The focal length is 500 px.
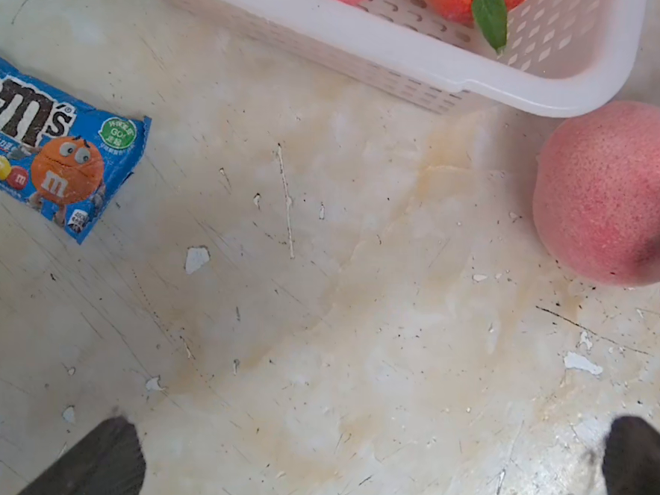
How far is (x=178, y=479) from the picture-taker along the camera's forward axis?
0.24 metres

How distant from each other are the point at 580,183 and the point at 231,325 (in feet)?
0.57

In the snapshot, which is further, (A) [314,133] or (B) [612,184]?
(A) [314,133]

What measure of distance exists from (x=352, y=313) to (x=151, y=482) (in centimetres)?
11.0

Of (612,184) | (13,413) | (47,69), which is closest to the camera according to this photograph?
(612,184)

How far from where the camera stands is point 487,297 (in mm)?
265

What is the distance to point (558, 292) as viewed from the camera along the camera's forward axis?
0.27 meters

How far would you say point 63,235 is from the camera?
0.25 m

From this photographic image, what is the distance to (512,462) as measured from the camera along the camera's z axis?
0.833ft

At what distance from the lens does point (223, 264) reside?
0.26m

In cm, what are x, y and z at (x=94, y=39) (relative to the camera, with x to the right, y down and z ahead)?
(-12.7, -10.6, 26.7)

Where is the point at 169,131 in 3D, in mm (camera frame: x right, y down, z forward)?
(-84, -59, 263)

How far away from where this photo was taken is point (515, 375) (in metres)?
0.26

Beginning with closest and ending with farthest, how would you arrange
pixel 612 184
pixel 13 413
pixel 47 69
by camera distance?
1. pixel 612 184
2. pixel 13 413
3. pixel 47 69

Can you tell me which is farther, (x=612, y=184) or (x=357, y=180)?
(x=357, y=180)

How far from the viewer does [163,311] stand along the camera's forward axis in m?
0.25

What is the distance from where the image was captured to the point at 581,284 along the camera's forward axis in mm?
270

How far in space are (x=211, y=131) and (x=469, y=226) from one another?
0.480 ft

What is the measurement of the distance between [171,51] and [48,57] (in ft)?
0.20

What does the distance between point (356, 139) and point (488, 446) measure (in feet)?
0.52

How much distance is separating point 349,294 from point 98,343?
118 mm

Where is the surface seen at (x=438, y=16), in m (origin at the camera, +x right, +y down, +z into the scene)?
(0.061, -0.121, 0.262)
